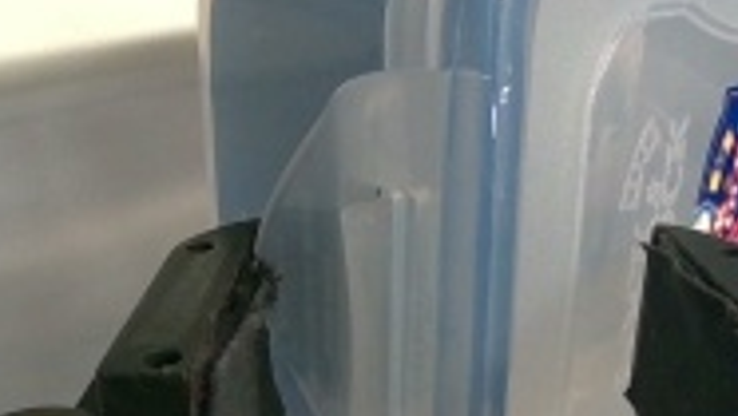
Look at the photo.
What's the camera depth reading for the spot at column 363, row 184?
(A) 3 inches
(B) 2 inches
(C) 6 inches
A
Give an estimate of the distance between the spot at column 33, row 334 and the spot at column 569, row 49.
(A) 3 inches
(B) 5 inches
B
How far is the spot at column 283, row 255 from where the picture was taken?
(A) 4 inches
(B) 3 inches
A
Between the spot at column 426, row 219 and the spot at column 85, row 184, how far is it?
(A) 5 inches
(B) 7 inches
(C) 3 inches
A
